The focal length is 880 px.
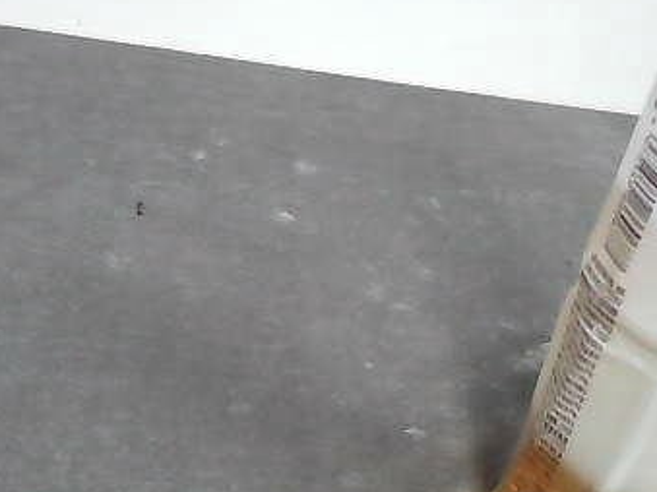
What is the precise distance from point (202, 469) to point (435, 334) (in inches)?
5.69

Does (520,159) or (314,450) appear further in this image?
(520,159)

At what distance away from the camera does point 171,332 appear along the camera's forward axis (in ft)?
1.190

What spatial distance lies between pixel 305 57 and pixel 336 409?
432 mm

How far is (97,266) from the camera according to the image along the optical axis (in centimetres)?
39.7

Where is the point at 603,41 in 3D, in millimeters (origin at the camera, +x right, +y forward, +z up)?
(222, 736, 164)

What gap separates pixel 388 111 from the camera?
0.664 m

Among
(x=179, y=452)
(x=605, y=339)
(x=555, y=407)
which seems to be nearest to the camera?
(x=605, y=339)

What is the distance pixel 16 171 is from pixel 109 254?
0.096 meters

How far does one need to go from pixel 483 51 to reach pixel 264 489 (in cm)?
51.8

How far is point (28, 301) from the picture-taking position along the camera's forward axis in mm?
362

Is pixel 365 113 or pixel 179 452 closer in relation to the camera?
pixel 179 452

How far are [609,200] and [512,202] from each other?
317 millimetres

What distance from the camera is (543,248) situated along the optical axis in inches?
19.72

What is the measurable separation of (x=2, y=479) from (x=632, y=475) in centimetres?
18.9

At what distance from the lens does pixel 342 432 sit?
0.325 metres

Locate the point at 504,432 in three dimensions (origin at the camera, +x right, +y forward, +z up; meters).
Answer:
(0.070, 0.343, -0.074)

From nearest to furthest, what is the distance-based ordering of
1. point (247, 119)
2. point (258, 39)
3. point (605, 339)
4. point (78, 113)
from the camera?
point (605, 339) → point (78, 113) → point (247, 119) → point (258, 39)

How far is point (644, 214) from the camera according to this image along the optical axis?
0.700ft

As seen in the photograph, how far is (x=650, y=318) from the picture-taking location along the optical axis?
21.3 centimetres

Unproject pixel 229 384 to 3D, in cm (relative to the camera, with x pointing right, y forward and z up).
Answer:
(-3.9, 33.8, -5.4)

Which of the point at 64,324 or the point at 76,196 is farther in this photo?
the point at 76,196

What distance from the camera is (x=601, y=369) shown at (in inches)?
8.96
